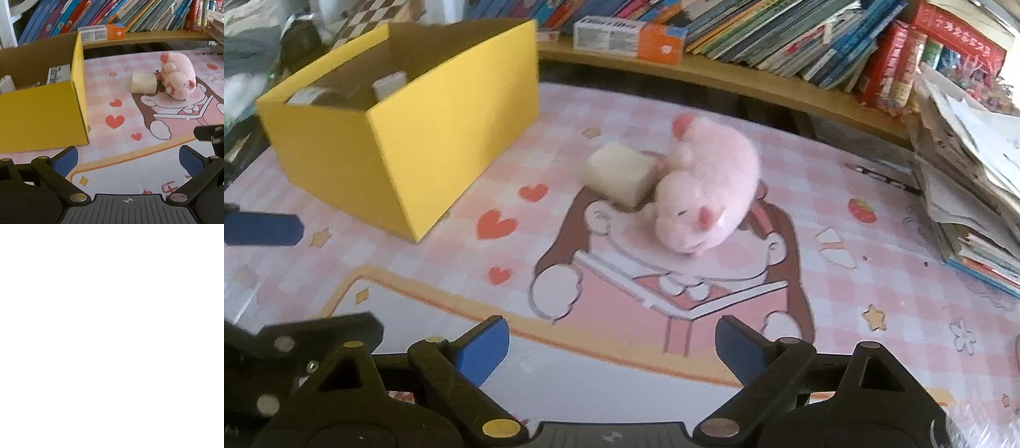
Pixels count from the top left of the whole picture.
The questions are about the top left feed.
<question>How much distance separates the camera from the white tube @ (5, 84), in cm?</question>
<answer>31.4 cm, roughly.</answer>
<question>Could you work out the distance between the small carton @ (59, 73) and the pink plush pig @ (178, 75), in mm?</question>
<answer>They're about 250 mm apart.</answer>
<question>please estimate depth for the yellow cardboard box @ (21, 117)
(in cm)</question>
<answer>The yellow cardboard box @ (21, 117) sits about 19.4 cm away.</answer>
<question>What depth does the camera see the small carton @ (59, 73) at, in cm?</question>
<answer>Close to 34.6 cm.</answer>
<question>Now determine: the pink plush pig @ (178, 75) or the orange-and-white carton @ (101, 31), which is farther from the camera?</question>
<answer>I think the orange-and-white carton.</answer>
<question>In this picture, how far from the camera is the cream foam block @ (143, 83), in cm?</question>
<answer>Around 35.2 cm.</answer>
